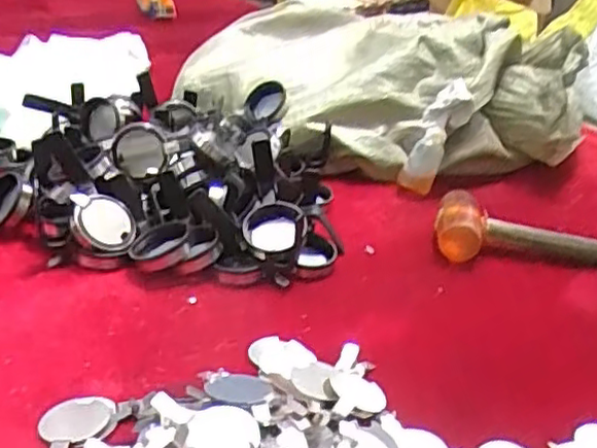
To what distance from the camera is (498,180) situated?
108.2 cm

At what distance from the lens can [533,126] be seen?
3.565ft

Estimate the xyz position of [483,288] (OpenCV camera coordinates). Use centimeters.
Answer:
(21.1, 7.4, 79.7)

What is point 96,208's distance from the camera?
80.8 cm

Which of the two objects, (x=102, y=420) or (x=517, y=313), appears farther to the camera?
(x=517, y=313)

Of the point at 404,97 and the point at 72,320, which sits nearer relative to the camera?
the point at 72,320

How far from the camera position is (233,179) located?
85.6cm

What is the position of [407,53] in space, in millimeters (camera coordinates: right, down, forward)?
(166, -260, 1067)

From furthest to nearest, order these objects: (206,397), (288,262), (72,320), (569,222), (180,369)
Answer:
(569,222), (288,262), (72,320), (180,369), (206,397)

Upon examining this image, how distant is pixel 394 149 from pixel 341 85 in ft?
0.413

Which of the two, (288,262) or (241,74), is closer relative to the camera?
(288,262)

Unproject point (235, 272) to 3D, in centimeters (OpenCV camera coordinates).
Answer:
(-7.2, 5.5, 79.7)

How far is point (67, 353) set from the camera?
66.7cm

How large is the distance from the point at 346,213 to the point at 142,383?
1.406ft

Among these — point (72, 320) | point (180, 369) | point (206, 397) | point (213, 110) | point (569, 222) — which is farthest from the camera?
point (213, 110)

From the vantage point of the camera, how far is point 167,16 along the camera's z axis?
89.50 inches

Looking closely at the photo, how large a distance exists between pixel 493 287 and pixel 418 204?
0.780ft

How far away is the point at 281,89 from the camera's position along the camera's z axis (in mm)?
1075

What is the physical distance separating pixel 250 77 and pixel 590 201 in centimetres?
56.3

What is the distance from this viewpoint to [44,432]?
0.559m

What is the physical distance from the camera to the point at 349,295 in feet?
2.571

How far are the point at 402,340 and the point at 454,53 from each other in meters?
0.549

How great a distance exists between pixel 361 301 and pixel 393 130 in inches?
15.17
